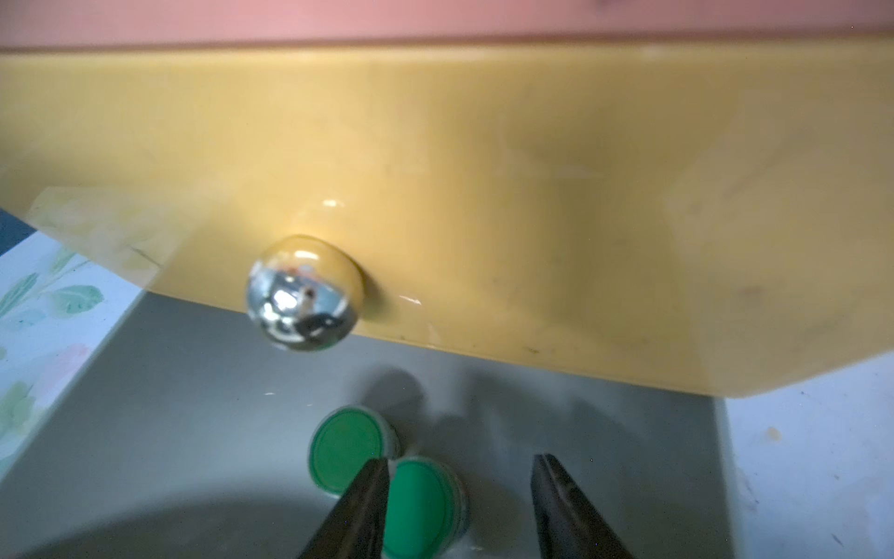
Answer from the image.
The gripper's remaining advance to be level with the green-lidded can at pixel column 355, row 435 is 2.8 centimetres.
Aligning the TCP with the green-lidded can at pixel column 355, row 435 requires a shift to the left.
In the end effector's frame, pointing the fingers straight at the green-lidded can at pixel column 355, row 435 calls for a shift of 4.1 centimetres to the left and 2.1 centimetres down.
